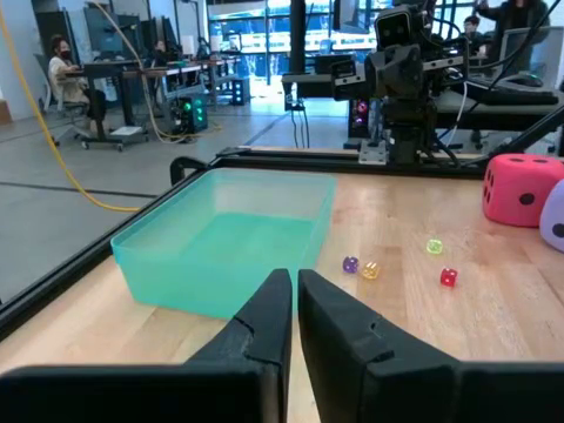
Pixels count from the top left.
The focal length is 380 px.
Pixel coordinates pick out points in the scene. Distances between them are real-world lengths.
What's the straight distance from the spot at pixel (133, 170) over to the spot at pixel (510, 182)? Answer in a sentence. The actual distance between the spot at pixel (133, 170) and the spot at pixel (510, 182) is close to 11.6 ft.
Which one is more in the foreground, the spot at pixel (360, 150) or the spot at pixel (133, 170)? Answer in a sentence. Of the spot at pixel (360, 150) and the spot at pixel (133, 170), the one in front from the camera's view is the spot at pixel (360, 150).
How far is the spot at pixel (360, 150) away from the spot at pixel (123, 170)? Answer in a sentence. As the crow flies, the spot at pixel (360, 150) to the spot at pixel (123, 170) is 10.7 ft.
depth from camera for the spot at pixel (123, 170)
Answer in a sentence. Relative to the camera, the spot at pixel (123, 170) sits at a depth of 11.8 ft.
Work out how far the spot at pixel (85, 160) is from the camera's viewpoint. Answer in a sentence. Seen from the camera, the spot at pixel (85, 160) lies at a depth of 13.0 ft.
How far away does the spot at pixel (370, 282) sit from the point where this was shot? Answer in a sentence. The spot at pixel (370, 282) lies at roughly 1.3 ft from the camera.
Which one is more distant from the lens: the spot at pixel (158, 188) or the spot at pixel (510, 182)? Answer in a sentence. Given the spot at pixel (158, 188) and the spot at pixel (510, 182), the farther one from the lens is the spot at pixel (158, 188).
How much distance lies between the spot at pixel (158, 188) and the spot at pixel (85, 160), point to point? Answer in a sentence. A straight line from the spot at pixel (158, 188) to the spot at pixel (85, 160) would be 4.5 ft long.
